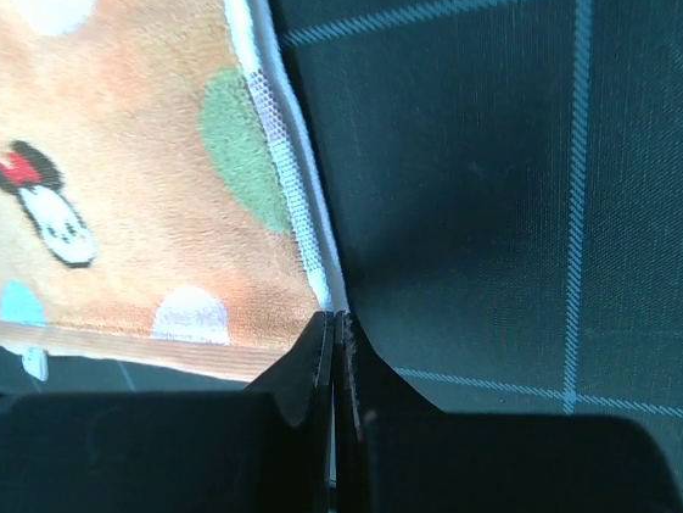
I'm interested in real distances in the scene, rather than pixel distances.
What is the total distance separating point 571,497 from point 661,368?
117mm

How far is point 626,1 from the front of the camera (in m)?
0.093

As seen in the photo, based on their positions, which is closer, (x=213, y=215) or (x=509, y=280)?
(x=509, y=280)

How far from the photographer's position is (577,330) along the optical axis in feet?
0.423

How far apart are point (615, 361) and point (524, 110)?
0.073 metres

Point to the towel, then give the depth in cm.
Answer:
(122,183), 17.2 cm

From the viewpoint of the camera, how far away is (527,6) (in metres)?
0.101

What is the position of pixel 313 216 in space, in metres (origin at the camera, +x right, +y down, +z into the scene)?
(-0.008, -0.012, 0.142)

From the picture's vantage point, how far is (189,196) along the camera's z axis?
0.161 meters

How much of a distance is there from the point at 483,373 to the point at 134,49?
14.6cm

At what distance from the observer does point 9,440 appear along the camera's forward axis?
0.032 m

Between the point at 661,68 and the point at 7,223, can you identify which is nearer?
the point at 661,68

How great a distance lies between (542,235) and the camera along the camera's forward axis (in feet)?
0.399

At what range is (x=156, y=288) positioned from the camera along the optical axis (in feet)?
0.630

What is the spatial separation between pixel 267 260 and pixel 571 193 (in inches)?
3.68

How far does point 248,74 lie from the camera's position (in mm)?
130

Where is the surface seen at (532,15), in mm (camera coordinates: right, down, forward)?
(40, -51, 101)

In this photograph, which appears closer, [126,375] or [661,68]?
[661,68]
